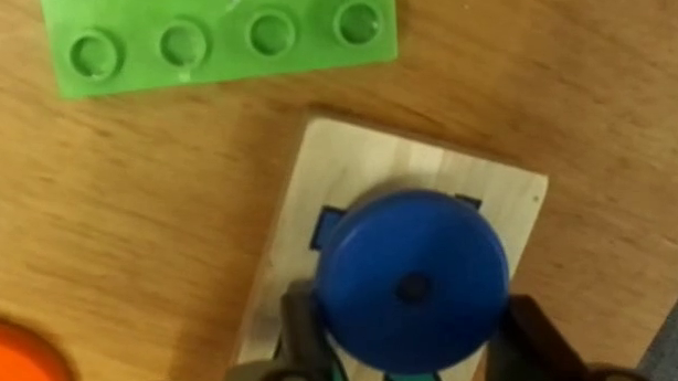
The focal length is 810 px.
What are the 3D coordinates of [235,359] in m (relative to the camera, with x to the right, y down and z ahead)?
(-0.024, 0.039, 0.184)

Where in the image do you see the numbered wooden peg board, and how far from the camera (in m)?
(377,165), 0.166 m

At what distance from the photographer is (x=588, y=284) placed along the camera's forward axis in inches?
7.86

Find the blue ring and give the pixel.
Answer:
[412, 247]

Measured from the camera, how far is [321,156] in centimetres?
16.5

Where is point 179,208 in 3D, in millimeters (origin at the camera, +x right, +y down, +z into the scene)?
(-36, 4, 179)

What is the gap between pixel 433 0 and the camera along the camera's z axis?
17.4cm

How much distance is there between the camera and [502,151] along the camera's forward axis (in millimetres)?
186

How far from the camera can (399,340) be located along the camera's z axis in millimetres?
159

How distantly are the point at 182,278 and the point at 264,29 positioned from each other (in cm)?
6.4

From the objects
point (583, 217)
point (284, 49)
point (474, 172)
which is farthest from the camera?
point (583, 217)

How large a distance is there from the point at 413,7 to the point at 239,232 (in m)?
0.062

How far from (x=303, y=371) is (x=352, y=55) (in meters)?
0.061

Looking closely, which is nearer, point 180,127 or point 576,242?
point 180,127

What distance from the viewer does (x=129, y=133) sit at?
17.3 cm

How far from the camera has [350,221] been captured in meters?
0.157

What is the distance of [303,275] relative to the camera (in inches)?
6.73

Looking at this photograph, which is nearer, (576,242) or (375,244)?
(375,244)

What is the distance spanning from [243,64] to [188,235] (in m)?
0.047
